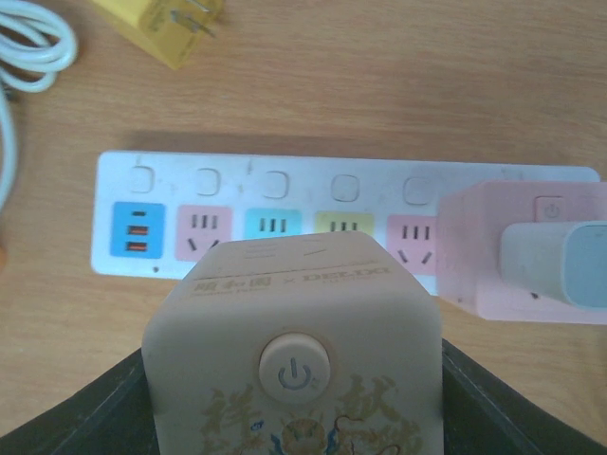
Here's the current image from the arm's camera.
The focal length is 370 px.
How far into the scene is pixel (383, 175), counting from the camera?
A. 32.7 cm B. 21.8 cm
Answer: B
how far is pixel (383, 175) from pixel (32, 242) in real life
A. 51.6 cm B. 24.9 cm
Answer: B
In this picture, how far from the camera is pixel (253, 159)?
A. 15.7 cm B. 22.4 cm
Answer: B
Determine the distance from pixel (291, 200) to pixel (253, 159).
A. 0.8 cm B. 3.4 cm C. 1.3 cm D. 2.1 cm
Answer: B
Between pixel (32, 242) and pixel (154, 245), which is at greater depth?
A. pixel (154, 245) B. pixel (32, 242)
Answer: B
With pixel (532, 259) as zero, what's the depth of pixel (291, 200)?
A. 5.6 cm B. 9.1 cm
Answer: B
